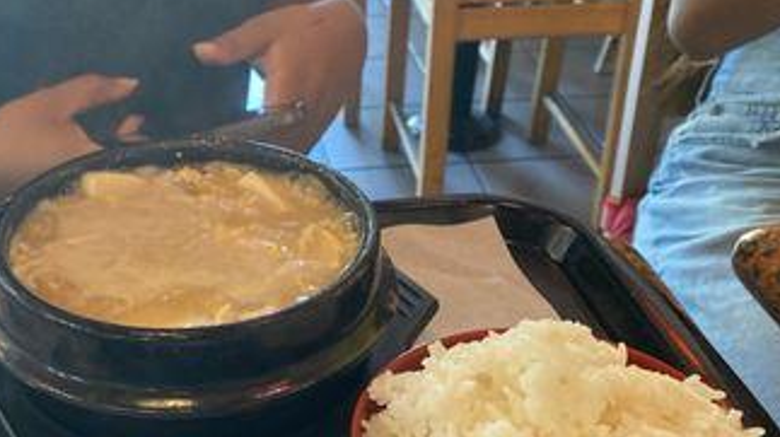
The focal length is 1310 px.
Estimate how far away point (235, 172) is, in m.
0.58
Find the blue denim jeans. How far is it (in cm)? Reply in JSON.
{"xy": [747, 187], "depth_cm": 77.3}
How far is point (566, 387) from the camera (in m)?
0.44
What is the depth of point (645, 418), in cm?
44.1
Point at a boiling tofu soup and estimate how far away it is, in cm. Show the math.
Location: (184, 245)
Edges: (10, 254), (356, 235)
Size in pixels = √((356 - 10)² + (254 - 235)²) = 347 px
Actual size ≈ 14.3 cm
Depth = focal length × actual size / size in pixels = 1310 × 14.3 / 347 = 54.0 cm
